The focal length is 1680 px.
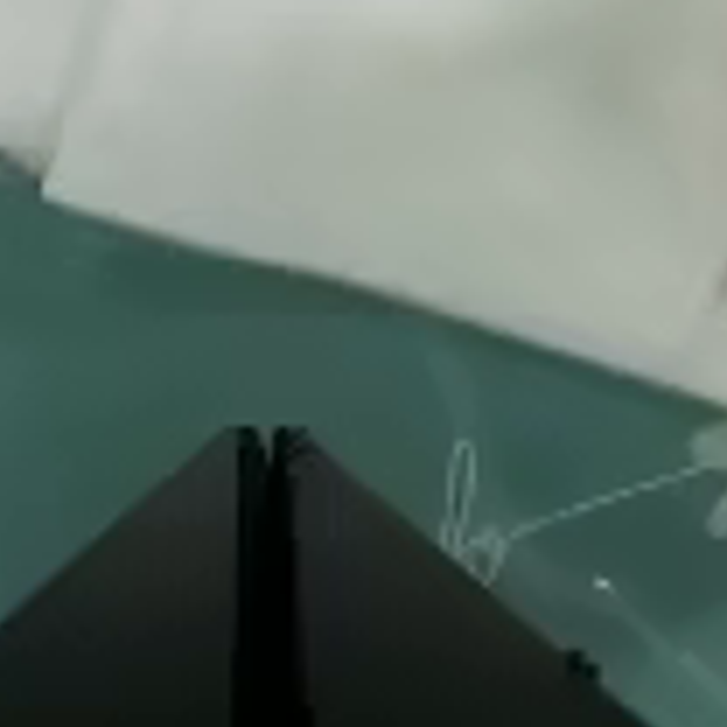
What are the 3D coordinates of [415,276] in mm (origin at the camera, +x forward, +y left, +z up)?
(395, -12, 21)

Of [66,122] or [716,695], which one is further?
[716,695]

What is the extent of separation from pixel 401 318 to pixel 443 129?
0.151 ft

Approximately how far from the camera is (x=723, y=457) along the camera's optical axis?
0.456 m

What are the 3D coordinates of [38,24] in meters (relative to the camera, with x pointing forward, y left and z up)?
(0.349, 0.069, 0.072)

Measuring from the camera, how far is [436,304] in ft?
1.313

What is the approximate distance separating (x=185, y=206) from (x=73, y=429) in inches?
2.13

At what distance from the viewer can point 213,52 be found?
0.367 meters

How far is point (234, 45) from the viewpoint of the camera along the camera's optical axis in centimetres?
36.9

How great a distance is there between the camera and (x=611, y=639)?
1.433ft

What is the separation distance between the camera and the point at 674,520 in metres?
0.447

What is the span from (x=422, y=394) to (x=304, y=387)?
3.3 cm

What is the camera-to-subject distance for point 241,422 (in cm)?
38.1

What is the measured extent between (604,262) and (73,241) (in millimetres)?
134

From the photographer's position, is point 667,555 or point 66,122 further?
point 667,555

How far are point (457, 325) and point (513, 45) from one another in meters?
0.069

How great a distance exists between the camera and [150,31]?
36.0 centimetres

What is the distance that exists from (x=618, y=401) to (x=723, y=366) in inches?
1.15

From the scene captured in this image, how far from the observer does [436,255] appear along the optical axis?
15.62 inches

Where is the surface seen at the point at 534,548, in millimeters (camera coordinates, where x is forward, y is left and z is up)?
(424, -42, -46)
